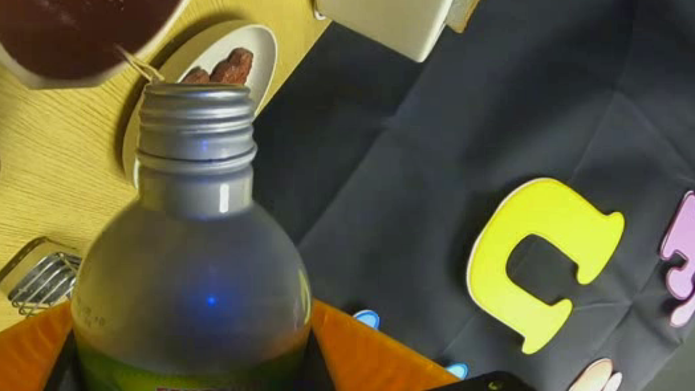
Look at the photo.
Q1. Which object lies further away from the lens, the silver bottle at pixel (190, 288) or the small white plate at pixel (261, 52)?
A1. The small white plate.

Q2. hey which is further back, point (61, 332) or point (482, 28)
A2. Point (482, 28).

Q3. What's nearer the camera in this picture, point (483, 320) or point (357, 19)?
A3. Point (357, 19).

Q4. How far into the scene is point (532, 256), counting from the camera (cm)?
A4. 74.6 cm.

Q5. What's the distance to point (508, 286) from the camera position (cm)?
A5. 73.6 cm.

